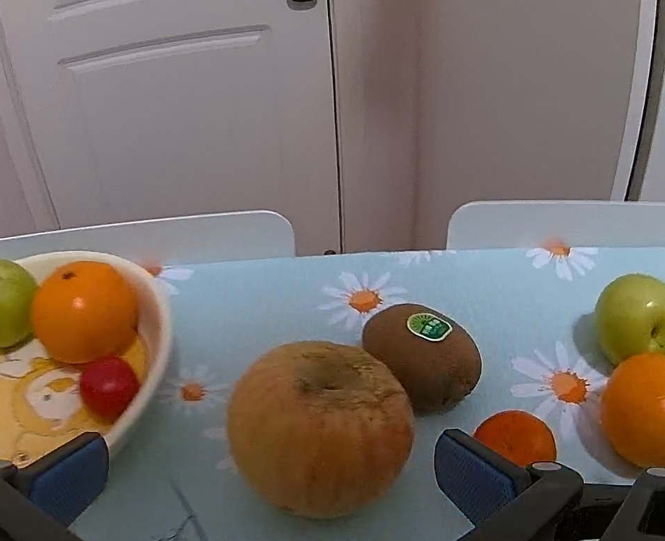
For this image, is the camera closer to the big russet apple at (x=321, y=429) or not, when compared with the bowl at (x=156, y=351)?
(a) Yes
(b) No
(a) Yes
